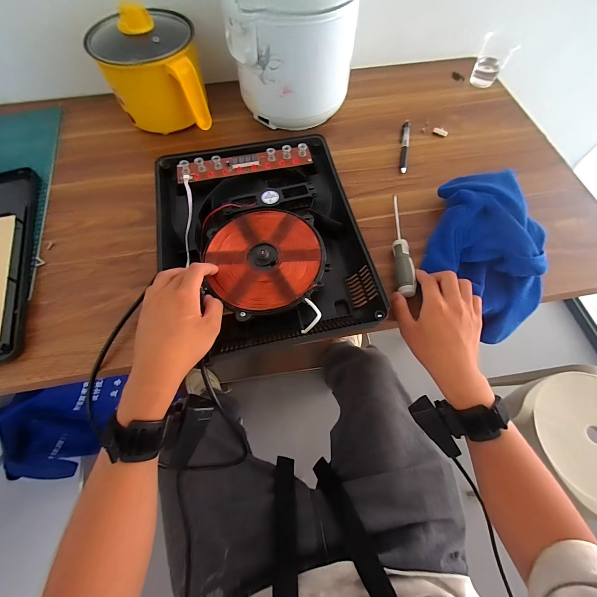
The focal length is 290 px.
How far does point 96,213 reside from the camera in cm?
47.6

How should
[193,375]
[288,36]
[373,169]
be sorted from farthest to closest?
[193,375] → [373,169] → [288,36]

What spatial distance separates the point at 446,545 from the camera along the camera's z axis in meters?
0.402

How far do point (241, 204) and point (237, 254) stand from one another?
0.090 m

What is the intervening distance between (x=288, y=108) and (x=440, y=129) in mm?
295

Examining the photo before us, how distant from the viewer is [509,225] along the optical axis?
375mm

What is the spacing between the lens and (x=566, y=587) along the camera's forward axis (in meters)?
0.249

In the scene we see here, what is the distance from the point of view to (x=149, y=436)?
0.263 metres

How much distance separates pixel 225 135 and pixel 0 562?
1131mm

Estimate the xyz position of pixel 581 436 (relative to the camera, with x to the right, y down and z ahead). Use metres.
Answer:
(0.585, 0.286, 0.593)

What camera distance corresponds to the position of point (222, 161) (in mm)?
442

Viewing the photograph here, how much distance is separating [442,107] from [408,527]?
0.760 meters

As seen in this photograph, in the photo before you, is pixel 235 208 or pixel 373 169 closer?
pixel 235 208

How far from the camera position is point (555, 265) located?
20.74 inches

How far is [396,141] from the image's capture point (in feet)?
1.827

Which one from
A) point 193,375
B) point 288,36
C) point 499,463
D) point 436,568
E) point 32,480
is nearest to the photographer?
point 499,463

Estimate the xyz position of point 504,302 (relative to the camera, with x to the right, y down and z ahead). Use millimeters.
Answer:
(287, 6, 400)

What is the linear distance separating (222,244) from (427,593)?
20.05 inches

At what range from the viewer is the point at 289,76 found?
18.16 inches

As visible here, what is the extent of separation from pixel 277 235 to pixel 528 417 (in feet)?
2.077

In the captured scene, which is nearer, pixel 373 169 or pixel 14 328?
pixel 14 328

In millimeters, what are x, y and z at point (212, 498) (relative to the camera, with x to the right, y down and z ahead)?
(-135, 315, 453)
